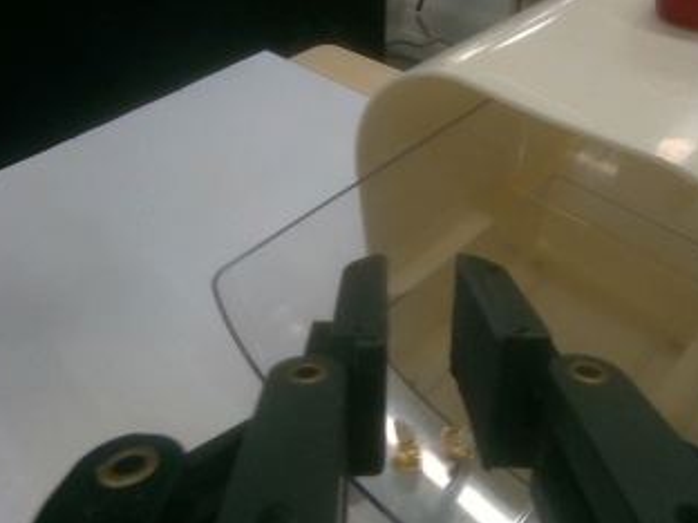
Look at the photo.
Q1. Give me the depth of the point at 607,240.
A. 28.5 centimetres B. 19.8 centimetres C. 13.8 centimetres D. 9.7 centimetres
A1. A

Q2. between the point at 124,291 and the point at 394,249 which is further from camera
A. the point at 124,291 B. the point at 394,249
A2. A

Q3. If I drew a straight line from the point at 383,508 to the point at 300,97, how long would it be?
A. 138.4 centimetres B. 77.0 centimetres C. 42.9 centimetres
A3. C

